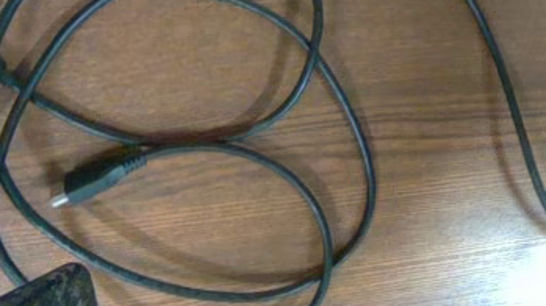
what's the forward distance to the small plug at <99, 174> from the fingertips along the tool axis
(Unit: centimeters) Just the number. 16.4
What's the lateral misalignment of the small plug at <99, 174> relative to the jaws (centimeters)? left by 13.6
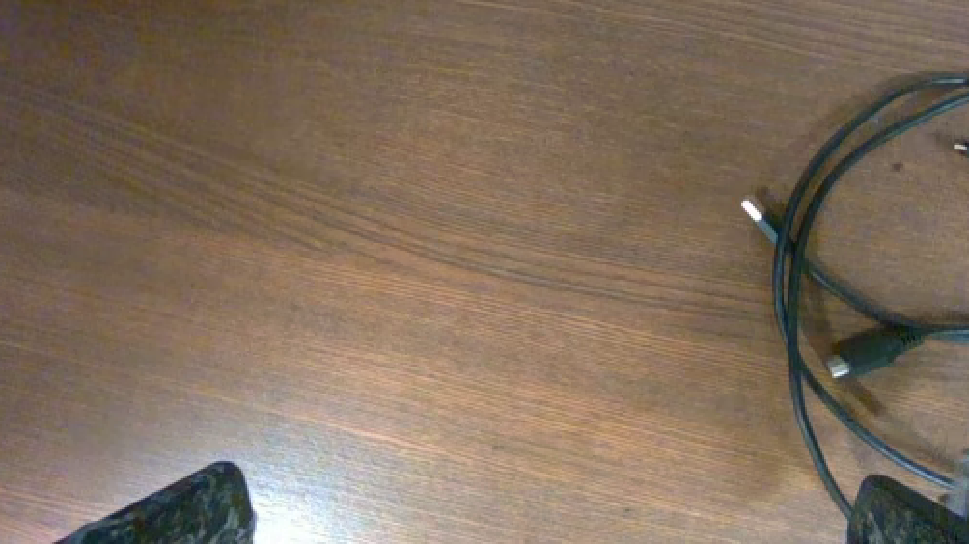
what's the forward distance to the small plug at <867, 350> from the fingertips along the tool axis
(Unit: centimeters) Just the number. 22.1
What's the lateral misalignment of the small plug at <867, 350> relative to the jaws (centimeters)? right by 16.7
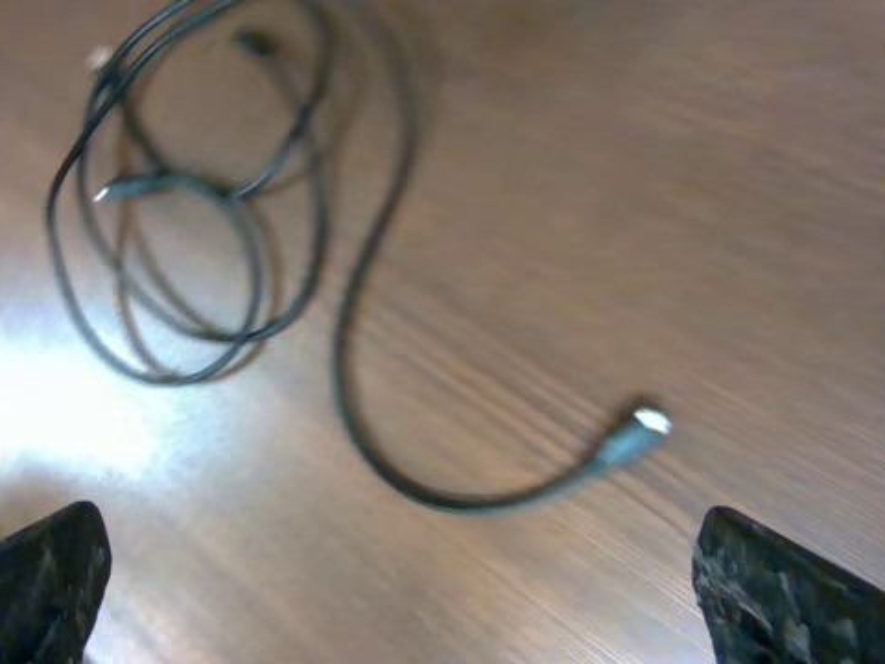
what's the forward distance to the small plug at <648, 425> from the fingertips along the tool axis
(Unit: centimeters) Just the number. 17.0
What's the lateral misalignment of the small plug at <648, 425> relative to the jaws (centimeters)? right by 11.6
